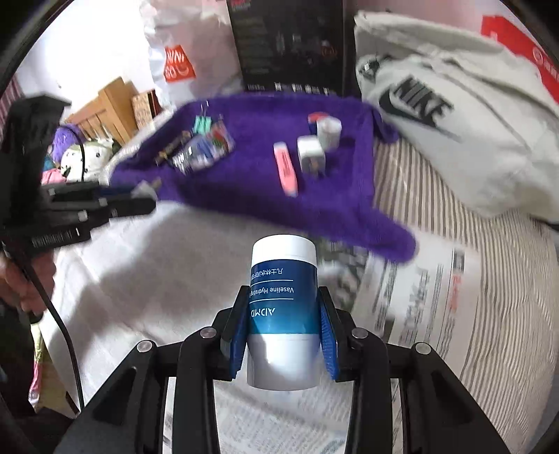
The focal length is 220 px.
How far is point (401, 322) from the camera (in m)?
0.142
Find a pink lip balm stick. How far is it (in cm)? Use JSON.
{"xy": [288, 177], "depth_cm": 21.2}
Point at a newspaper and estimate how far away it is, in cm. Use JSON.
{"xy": [423, 300], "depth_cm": 14.5}
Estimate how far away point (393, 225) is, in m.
0.150
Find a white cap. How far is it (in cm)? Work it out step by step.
Location: (278, 246)
Edge pixels: (252, 251), (315, 250)
Apparent size = √((315 − 252)² + (251 − 250)²) = 63 px
Physical size ≈ 3.4 cm
Distance from the camera = focal length × physical size ÷ apparent size = 220 × 3.4 ÷ 63 = 11.9 cm
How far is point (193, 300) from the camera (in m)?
0.171
